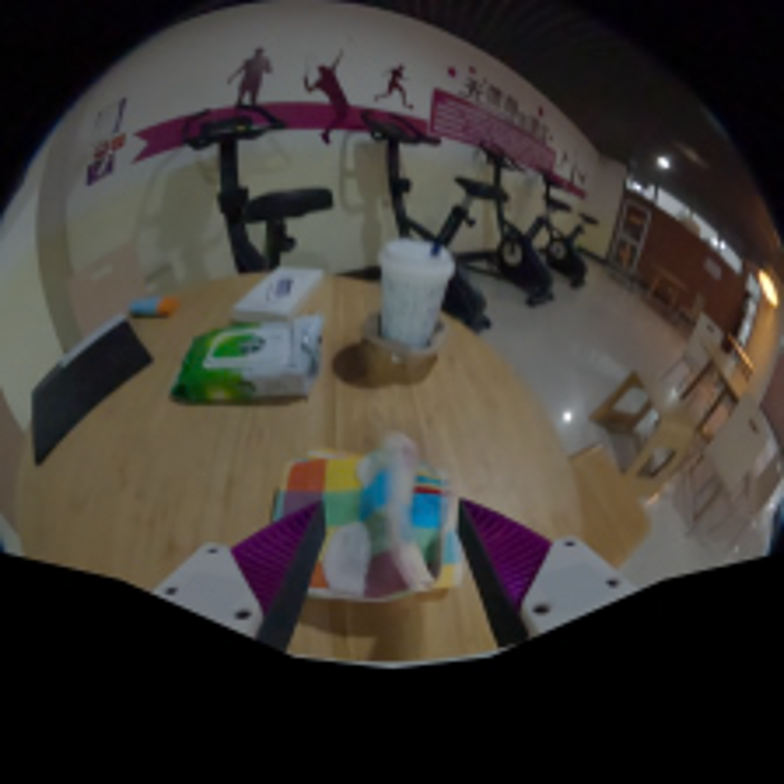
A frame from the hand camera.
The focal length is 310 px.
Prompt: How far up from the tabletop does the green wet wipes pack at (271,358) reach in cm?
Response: The green wet wipes pack at (271,358) stands 4.7 cm high.

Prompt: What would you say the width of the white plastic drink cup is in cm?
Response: Measured across, the white plastic drink cup comes to 7.0 cm.

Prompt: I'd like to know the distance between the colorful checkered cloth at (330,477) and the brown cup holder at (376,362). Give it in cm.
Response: A string stretched from the colorful checkered cloth at (330,477) to the brown cup holder at (376,362) would measure 20.6 cm.

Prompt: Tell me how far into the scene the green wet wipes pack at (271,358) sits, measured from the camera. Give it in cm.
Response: The green wet wipes pack at (271,358) sits 33.8 cm from the camera.

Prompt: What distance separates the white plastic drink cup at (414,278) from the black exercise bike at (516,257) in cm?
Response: The vector from the white plastic drink cup at (414,278) to the black exercise bike at (516,257) has a length of 276.0 cm.

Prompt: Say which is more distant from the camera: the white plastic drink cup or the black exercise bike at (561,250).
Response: Of the white plastic drink cup and the black exercise bike at (561,250), the camera is farther from the black exercise bike.

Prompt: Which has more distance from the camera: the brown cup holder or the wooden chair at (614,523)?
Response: For the wooden chair at (614,523) versus the brown cup holder, the deeper object is the wooden chair.

